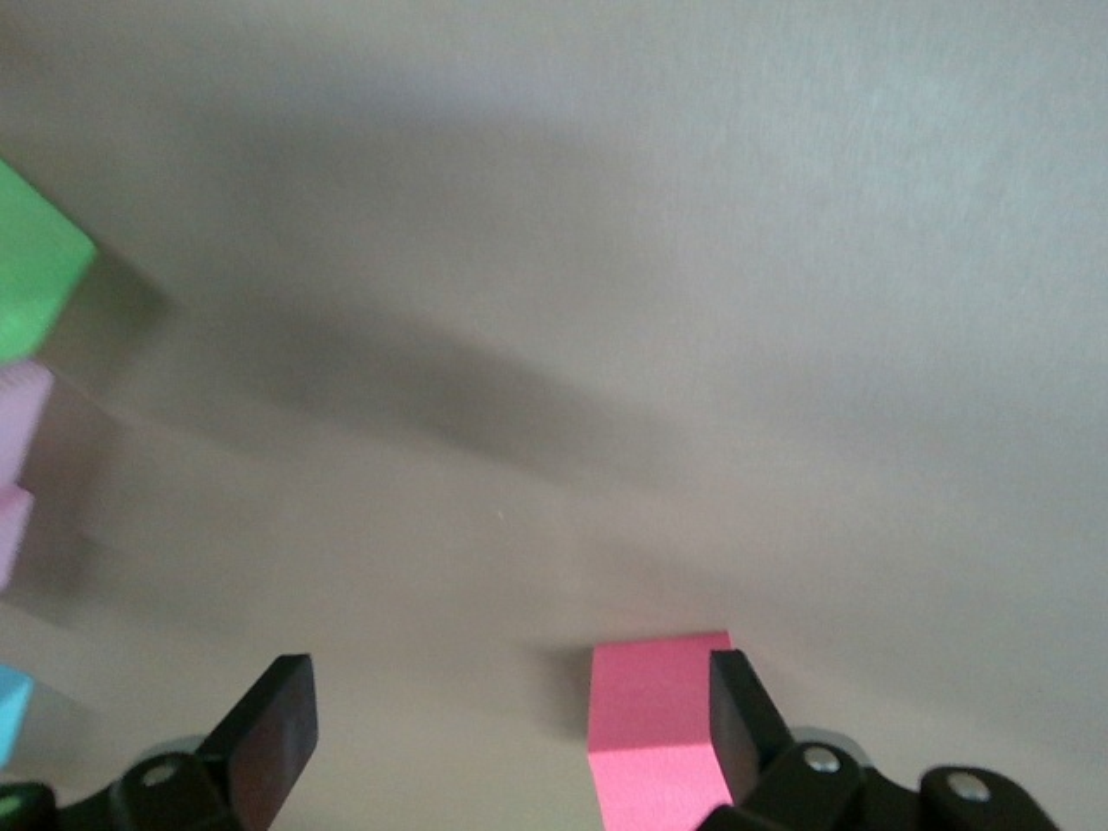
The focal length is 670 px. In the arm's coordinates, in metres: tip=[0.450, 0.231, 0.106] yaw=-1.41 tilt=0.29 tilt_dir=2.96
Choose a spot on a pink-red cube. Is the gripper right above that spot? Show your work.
Pink-red cube: at (657, 736)
Where the gripper would land: (555, 463)
Offset right in the picture ≈ 0.042 m
Offset up in the picture ≈ -0.084 m
Picture right, in the arm's axes = (cos(yaw), sin(yaw)) = (cos(-1.41), sin(-1.41)) = (0.160, -0.987)
Picture up, in the arm's axes = (-sin(yaw), cos(yaw)) = (0.987, 0.160)
Move = offset right * picture right + offset up * picture up = 0.042 * (0.160, -0.987) + (-0.084) * (0.987, 0.160) = (-0.076, -0.055) m
Goal = tip + move = (0.450, 0.231) + (-0.076, -0.055) = (0.374, 0.176) m
Length of the move = sqrt((-0.076)^2 + (-0.055)^2) = 0.094 m
Lined up (within 0.02 m)? 0.094 >= 0.02, so no
